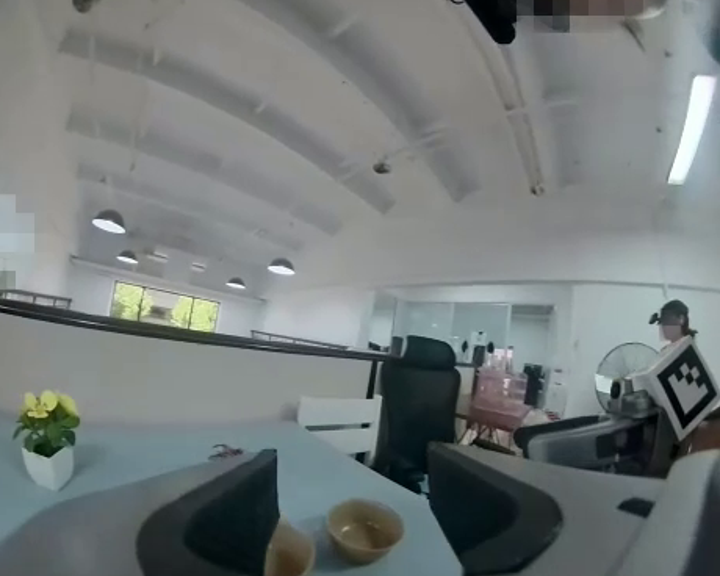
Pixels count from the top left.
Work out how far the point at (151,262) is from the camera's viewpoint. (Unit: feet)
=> 15 feet
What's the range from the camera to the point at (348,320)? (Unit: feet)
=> 15 feet
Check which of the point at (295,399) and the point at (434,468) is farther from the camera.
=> The point at (295,399)
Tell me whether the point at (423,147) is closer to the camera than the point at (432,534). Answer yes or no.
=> No
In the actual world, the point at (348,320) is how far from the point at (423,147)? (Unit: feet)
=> 11 feet
